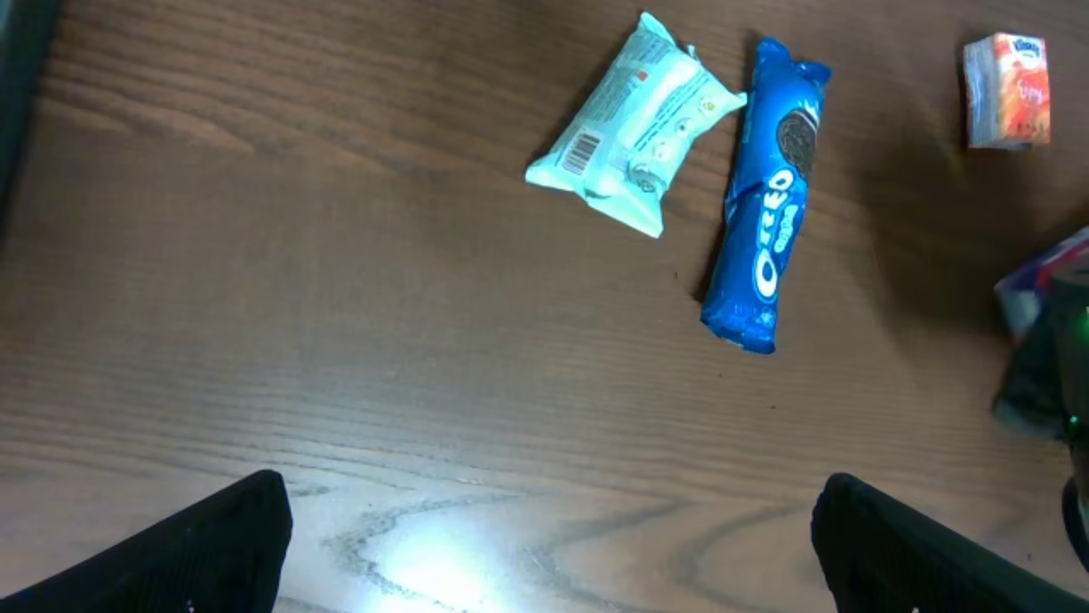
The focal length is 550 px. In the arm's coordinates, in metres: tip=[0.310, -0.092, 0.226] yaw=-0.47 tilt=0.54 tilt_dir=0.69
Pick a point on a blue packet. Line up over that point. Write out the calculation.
Blue packet: at (766, 196)
Spot straight below the gripper: (453, 377)
Gap right in the image ~ 0.183 m
Gap up in the image ~ 0.111 m
Image right, in the arm's axes = (cos(yaw), sin(yaw)) = (cos(-0.47), sin(-0.47)) = (0.892, -0.453)
Image up, in the arm's axes = (-sin(yaw), cos(yaw)) = (0.453, 0.892)
Move = gap right * image right + gap up * image up = 0.183 * (0.892, -0.453) + 0.111 * (0.453, 0.892) = (0.214, 0.016) m
Target = tip + move = (0.310, -0.092) + (0.214, 0.016) = (0.524, -0.076) m
Length of the move = sqrt(0.214**2 + 0.016**2) = 0.215 m
Lined up already (within 0.02 m)? 0.215 >= 0.02, so no
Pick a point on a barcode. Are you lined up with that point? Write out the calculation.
Barcode: at (581, 152)
Spot straight below the gripper: (453, 377)
Gap right in the image ~ 0.066 m
Gap up in the image ~ 0.128 m
Image right, in the arm's axes = (cos(yaw), sin(yaw)) = (cos(-0.47), sin(-0.47)) = (0.892, -0.453)
Image up, in the arm's axes = (-sin(yaw), cos(yaw)) = (0.453, 0.892)
Move = gap right * image right + gap up * image up = 0.066 * (0.892, -0.453) + 0.128 * (0.453, 0.892) = (0.117, 0.084) m
Target = tip + move = (0.310, -0.092) + (0.117, 0.084) = (0.427, -0.008) m
Length of the move = sqrt(0.117**2 + 0.084**2) = 0.144 m
Lined up (within 0.02 m)? 0.144 >= 0.02, so no
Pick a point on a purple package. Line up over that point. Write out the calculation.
Purple package: at (1023, 288)
Spot straight below the gripper: (453, 377)
Gap right in the image ~ 0.395 m
Gap up in the image ~ 0.062 m
Image right, in the arm's axes = (cos(yaw), sin(yaw)) = (cos(-0.47), sin(-0.47)) = (0.892, -0.453)
Image up, in the arm's axes = (-sin(yaw), cos(yaw)) = (0.453, 0.892)
Move = gap right * image right + gap up * image up = 0.395 * (0.892, -0.453) + 0.062 * (0.453, 0.892) = (0.380, -0.124) m
Target = tip + move = (0.310, -0.092) + (0.380, -0.124) = (0.690, -0.216) m
Length of the move = sqrt(0.380**2 + (-0.124)**2) = 0.400 m
Lined up already (within 0.02 m)? 0.400 >= 0.02, so no
